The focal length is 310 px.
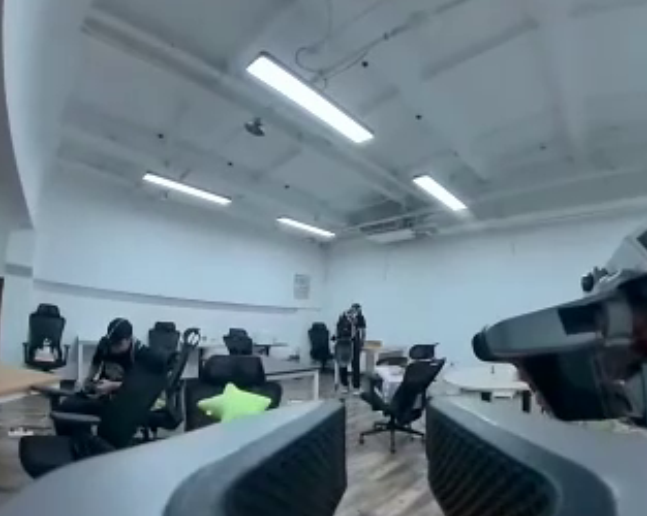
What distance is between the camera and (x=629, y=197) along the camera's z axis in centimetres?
325.0

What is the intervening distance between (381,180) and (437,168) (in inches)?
38.57

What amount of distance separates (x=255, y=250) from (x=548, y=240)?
5.741 meters

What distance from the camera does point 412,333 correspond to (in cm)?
562.7

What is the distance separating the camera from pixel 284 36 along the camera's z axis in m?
2.614

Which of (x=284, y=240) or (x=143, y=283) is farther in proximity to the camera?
(x=284, y=240)

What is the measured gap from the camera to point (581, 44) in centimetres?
204.8

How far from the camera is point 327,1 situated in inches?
85.60

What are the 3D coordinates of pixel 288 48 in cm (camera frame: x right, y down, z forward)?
(-41.9, -205.2, 275.9)

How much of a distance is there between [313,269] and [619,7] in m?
7.179

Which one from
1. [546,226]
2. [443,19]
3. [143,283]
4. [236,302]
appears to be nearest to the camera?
[443,19]

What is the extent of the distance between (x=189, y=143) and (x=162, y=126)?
19.35 inches

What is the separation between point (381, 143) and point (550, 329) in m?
4.523

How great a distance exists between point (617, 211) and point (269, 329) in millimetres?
7051

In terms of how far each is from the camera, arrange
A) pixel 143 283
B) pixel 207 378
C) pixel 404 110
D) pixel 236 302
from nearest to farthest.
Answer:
pixel 207 378 < pixel 404 110 < pixel 143 283 < pixel 236 302

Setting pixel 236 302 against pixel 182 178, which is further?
pixel 236 302

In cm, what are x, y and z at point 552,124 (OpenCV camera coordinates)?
(309.7, -188.3, 332.8)

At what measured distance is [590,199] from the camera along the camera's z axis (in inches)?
145.09

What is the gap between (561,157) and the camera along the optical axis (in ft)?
13.174

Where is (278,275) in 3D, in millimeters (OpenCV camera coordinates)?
(-1017, 389, 7033)

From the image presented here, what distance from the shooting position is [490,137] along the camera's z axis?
3850 mm

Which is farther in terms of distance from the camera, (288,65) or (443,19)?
(288,65)

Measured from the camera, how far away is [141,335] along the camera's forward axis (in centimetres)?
525.3
